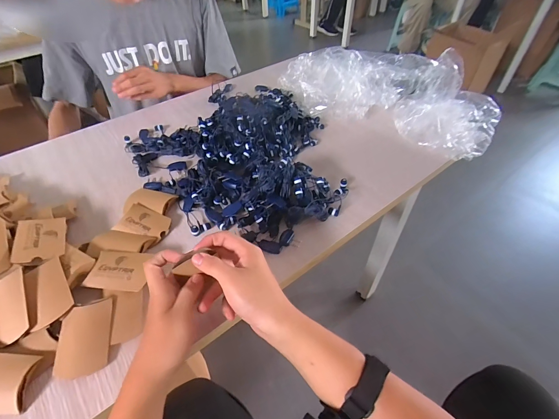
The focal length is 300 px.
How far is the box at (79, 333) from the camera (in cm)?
36.2
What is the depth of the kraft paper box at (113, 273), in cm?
40.5
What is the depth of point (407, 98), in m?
0.54
